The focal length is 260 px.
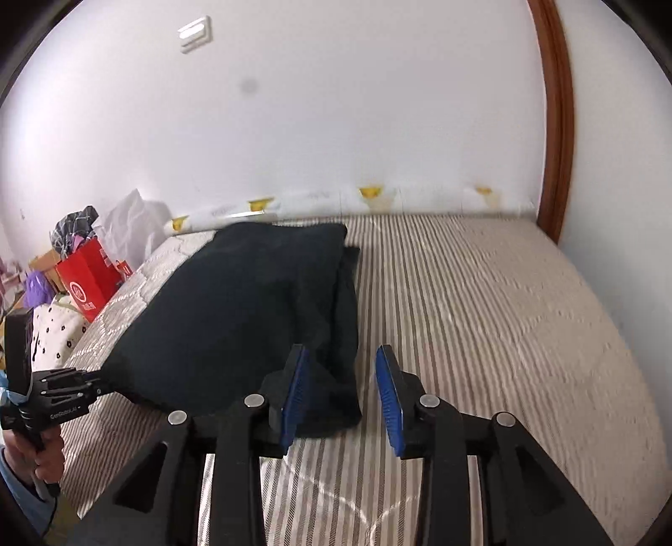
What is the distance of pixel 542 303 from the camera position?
265 mm

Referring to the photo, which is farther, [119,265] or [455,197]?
[119,265]

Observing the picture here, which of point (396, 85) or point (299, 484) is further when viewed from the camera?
point (396, 85)

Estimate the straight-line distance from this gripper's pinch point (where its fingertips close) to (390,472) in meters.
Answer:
0.112

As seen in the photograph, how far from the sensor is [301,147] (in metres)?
0.495

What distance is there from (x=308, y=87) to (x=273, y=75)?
0.276 feet

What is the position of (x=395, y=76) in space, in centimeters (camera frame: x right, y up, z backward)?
(10.8, 41.6, -38.2)

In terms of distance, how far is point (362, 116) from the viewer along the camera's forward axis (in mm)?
444

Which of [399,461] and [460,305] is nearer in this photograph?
[399,461]

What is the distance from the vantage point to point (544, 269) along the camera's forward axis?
1.034ft

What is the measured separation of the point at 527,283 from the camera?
0.978 feet

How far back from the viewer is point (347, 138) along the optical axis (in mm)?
476

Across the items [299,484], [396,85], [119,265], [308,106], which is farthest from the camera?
[119,265]

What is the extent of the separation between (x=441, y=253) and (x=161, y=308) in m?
0.397

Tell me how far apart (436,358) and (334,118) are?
478mm

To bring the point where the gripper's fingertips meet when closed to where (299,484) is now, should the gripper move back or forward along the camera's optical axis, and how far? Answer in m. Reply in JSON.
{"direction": "forward", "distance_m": 0.024}

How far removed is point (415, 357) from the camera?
0.783 ft

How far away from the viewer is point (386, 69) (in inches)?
14.70

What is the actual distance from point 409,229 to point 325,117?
288mm

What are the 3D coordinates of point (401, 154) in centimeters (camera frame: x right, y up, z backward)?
(12.5, 27.5, -48.2)

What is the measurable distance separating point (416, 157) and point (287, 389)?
0.530 metres

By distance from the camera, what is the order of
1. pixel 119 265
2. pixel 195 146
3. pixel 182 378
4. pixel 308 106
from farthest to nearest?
pixel 119 265 → pixel 195 146 → pixel 308 106 → pixel 182 378

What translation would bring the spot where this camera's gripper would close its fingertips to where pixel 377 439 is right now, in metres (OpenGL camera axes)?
(0.027, -0.085, -0.050)

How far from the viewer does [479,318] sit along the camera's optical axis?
0.265 meters

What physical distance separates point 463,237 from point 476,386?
28.6 cm

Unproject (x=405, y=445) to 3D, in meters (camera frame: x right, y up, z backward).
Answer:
(0.019, -0.047, -0.065)

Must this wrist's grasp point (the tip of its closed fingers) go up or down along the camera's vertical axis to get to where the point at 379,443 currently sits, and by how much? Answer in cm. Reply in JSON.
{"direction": "down", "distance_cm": 8.7}
